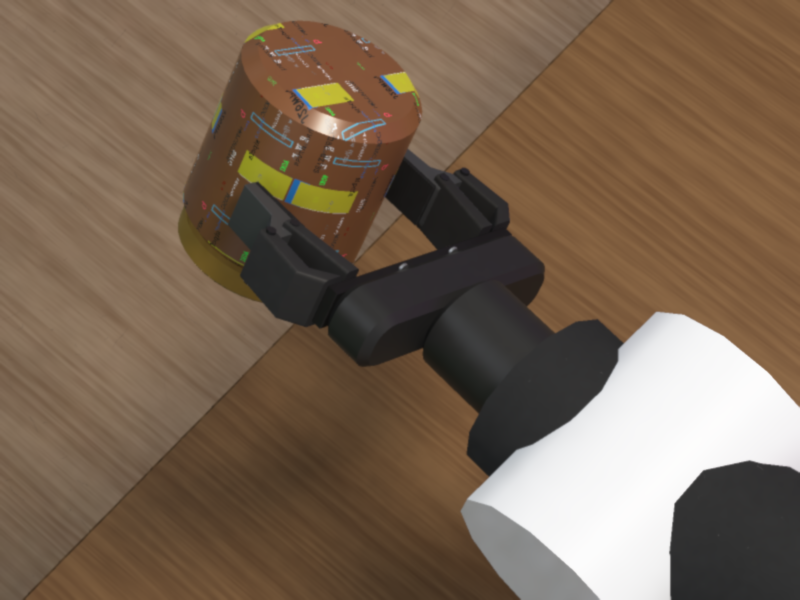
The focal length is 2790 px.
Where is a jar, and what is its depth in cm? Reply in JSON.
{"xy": [299, 142], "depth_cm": 122.9}
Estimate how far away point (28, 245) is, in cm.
236.0
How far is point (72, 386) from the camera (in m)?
2.300
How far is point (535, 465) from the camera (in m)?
1.156
